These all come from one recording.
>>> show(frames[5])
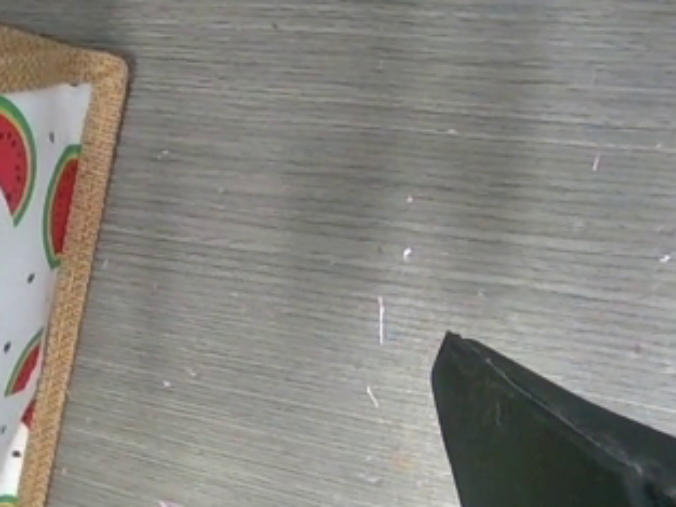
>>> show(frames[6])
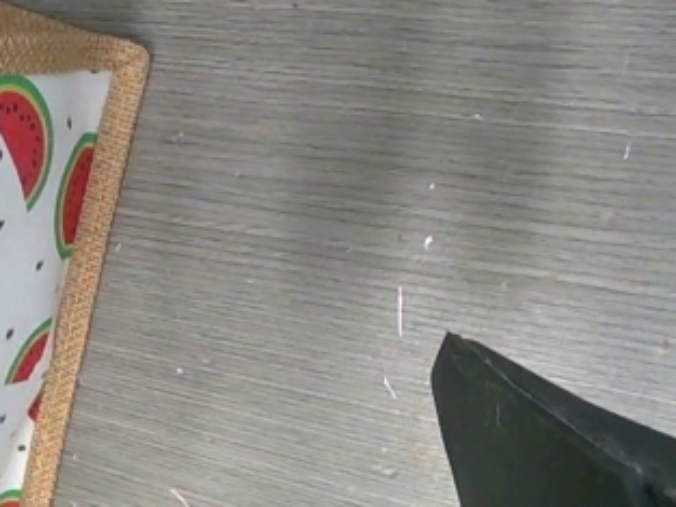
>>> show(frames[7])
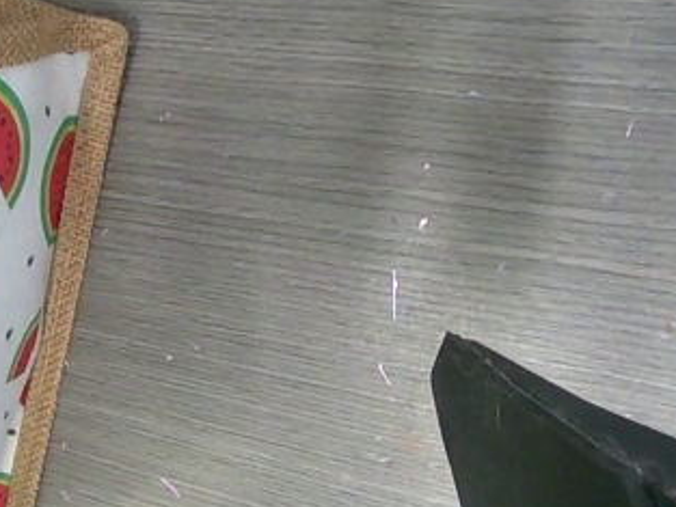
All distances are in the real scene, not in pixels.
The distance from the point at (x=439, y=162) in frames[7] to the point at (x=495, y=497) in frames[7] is 15.1 centimetres.
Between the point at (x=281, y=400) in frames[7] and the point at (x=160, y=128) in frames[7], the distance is 10.2 centimetres.
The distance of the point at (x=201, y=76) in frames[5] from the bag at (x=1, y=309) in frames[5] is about 10.6 centimetres.
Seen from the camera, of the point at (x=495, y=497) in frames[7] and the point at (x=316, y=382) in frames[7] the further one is the point at (x=316, y=382) in frames[7].
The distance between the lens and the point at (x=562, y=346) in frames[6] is 27.3 centimetres.
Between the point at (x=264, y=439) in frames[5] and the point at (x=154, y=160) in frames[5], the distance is 10.9 centimetres.
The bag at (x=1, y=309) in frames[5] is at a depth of 27.0 centimetres.
